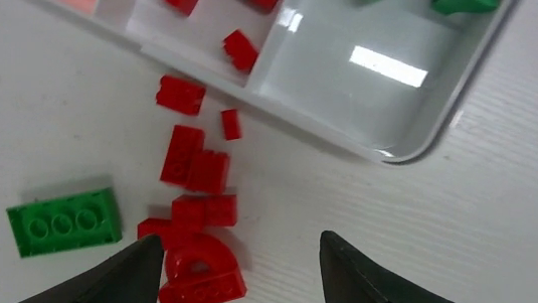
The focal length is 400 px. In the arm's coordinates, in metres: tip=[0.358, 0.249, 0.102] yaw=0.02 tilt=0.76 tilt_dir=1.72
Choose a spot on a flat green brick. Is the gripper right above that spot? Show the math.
Flat green brick: at (64, 220)
Going straight down, the gripper lands at: (262, 208)
Gap right in the picture ≈ -0.116 m
Gap up in the picture ≈ -0.007 m
Picture right, in the arm's axes = (cos(yaw), sin(yaw)) = (cos(0.02), sin(0.02)) = (1.000, 0.020)
Picture up, in the arm's axes = (-sin(yaw), cos(yaw)) = (-0.020, 1.000)
Move = gap right × picture right + gap up × picture up = -0.116 × (1.000, 0.020) + (-0.007) × (-0.020, 1.000) = (-0.116, -0.009) m
New position = tip + move = (0.358, 0.249) + (-0.116, -0.009) = (0.242, 0.240) m
Length of the move = √((-0.116)² + (-0.009)²) = 0.116 m
Lined up (within 0.02 m)? 0.116 ≥ 0.02, so no
